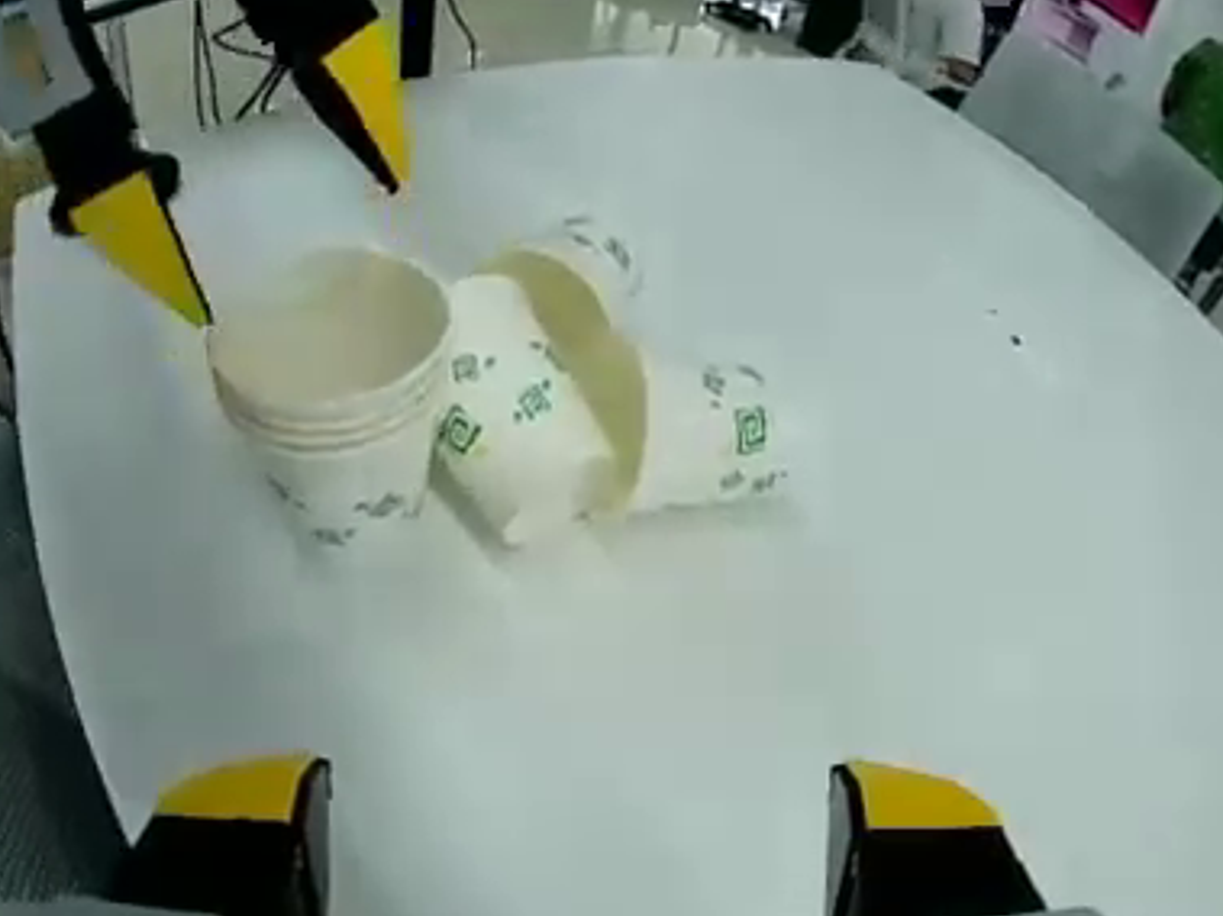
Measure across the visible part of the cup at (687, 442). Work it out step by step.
Actual size ≈ 5.4 cm
Edges: (679, 364), (695, 505)
Size in the image = sqrt((695 - 679)^2 + (505 - 364)^2) = 142 px
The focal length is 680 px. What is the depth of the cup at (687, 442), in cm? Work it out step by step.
Distance from the camera = focal length * actual size / size in the image = 680 * 5.4 / 142 = 25.9 cm
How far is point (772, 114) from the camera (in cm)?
64.0
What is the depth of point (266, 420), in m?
0.183
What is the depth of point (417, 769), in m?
0.200
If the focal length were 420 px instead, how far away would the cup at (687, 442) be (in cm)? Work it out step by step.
Distance from the camera = focal length * actual size / size in the image = 420 * 5.4 / 142 = 16.0 cm
